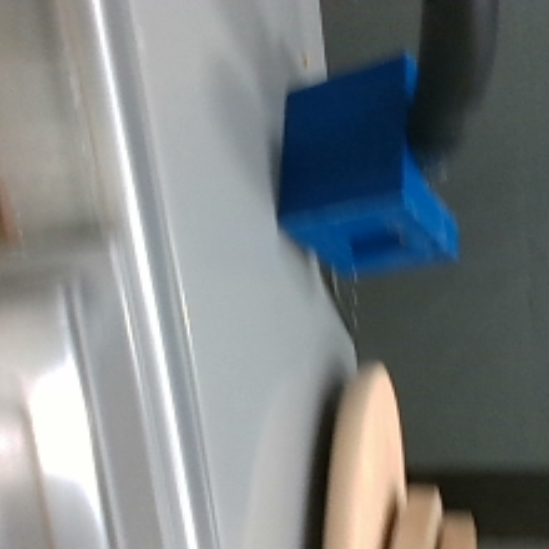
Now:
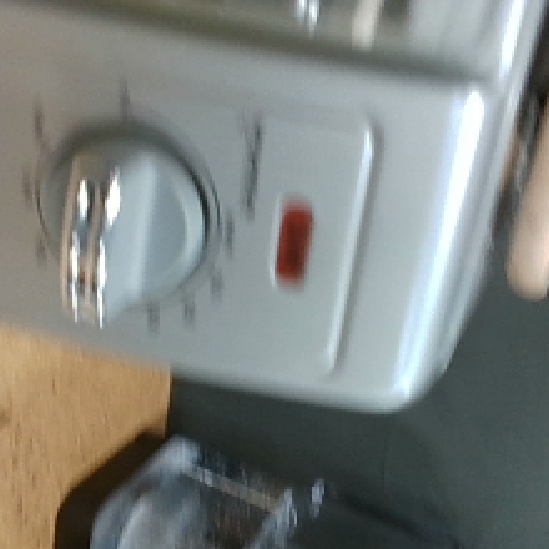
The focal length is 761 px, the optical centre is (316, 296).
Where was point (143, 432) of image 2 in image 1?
out of view
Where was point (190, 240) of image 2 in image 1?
out of view
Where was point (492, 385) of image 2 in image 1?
out of view
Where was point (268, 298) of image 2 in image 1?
out of view
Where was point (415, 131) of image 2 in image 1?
out of view
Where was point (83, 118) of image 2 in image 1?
out of view
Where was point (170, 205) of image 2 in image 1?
out of view
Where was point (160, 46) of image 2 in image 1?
out of view
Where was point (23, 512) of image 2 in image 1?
out of view
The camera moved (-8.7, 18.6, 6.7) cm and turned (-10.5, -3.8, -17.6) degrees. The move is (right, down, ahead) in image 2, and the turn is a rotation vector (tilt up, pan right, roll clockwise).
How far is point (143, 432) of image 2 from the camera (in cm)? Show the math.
Same point in image 1: out of view, so can't triangulate
Estimated depth ≈ 62.5 cm
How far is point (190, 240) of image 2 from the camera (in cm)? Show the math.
Same point in image 1: out of view, so can't triangulate
Estimated depth ≈ 17.3 cm
